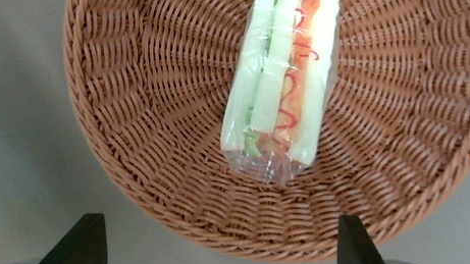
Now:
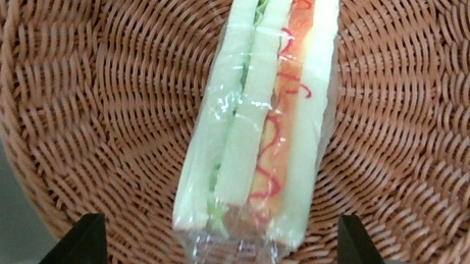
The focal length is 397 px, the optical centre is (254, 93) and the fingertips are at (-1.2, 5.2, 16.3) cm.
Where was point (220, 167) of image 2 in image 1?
[253, 108]
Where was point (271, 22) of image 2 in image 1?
[288, 4]
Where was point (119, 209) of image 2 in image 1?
[162, 162]
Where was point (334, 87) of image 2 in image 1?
[337, 54]
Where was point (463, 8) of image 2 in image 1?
out of view
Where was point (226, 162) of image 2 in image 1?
[258, 104]
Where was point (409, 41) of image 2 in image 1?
[398, 20]
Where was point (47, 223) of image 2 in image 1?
[107, 170]
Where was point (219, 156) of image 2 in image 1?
[252, 100]
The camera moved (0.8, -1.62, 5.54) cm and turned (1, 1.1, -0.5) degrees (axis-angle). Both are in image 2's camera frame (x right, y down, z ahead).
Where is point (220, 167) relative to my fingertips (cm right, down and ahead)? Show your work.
Same point in image 1: (253, 108)
Lens distortion: small
With the camera's turn undone = (253, 108) rotated by (-1, -1.1, 0.5) degrees = (245, 115)
Parallax in y = 115 - 167 = -52 px
Pixels from centre = 115 - 93 = 22 px
Depth = (focal length · move down - pixels from centre · move ahead) / parallax = (397 · (-1.62) - 22 · 5.54) / (-52) = (-643.14 - 121.88) / (-52) = -765.02 / (-52) = 14.7 cm
Right of the camera = (x - centre x) · depth / focal length = (220 - 254) · 14.7 / 397 = -1.3 cm
Down from the camera = (y - centre y) · depth / focal length = (167 - 93) · 14.7 / 397 = 2.7 cm
Offset = (right, down, depth) - fingertips = (-1.3, 2.7, 14.7) - (-1.2, 5.2, 16.3) = (-0.1, -2.5, -1.6) cm
Would the fingertips close on that exact spot? no
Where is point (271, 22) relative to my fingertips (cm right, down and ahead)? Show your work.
Same point in image 1: (288, 4)
Lens distortion: small
With the camera's turn undone = (288, 4) rotated by (-1, -1.1, 0.5) degrees = (281, 12)
Parallax in x = 281 - 271 = 10 px
Pixels from centre = 281 - 254 = 27 px
Depth = (focal length · move right - pixels from centre · move ahead) / parallax = (397 · 0.8 - 27 · 5.54) / 10 = (317.6 - 149.58) / 10 = 168.02 / 10 = 16.8 cm
Right of the camera = (x - centre x) · depth / focal length = (271 - 254) · 16.8 / 397 = 0.7 cm
Down from the camera = (y - centre y) · depth / focal length = (22 - 93) · 16.8 / 397 = -3.0 cm
Offset = (right, down, depth) - fingertips = (0.7, -3.0, 16.8) - (-1.2, 5.2, 16.3) = (1.9, -8.2, 0.5) cm
Would the fingertips close on that exact spot? no
